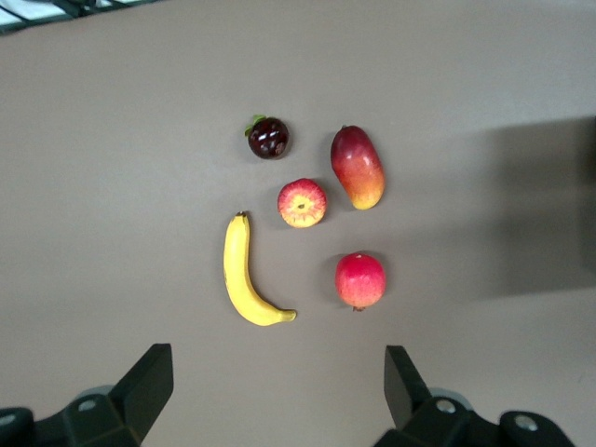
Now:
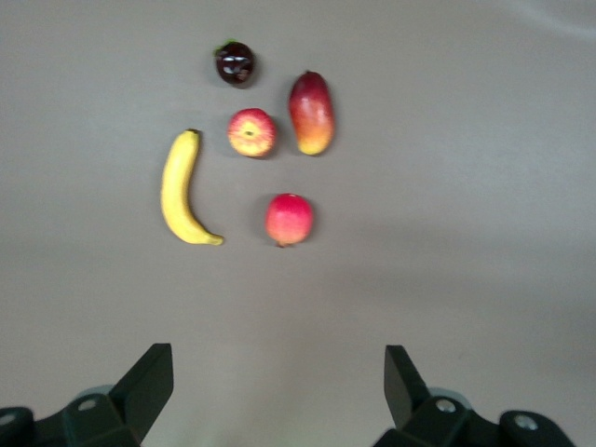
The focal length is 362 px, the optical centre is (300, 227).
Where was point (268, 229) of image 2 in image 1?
[342, 295]
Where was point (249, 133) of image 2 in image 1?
[301, 206]
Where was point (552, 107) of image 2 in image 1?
out of view
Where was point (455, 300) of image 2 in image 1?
[561, 321]
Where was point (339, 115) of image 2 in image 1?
[385, 159]
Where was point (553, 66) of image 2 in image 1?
out of view
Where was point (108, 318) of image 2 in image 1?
[201, 414]
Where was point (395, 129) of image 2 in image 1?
[448, 158]
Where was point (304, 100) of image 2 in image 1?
[349, 157]
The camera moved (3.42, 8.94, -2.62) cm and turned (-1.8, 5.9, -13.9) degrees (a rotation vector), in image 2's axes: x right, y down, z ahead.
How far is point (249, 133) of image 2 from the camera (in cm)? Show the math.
Same point in image 1: (301, 206)
Lens distortion: small
Corrected for the turn = (301, 206) rotated by (1.8, -5.9, 13.9) degrees = (270, 191)
Disparity in y = 191 − 133 = 58 px
Pixels from centre = 191 − 227 = -36 px
Depth = (focal length × move down − pixels from centre × move ahead) / disparity = (362 × 8.94 − (-36) × (-2.62)) / 58 = (3236.28 − 94.32) / 58 = 3141.96 / 58 = 54.2 cm
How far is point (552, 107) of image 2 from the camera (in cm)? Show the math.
Same point in image 1: out of view, so can't triangulate
Depth ≈ 58.9 cm
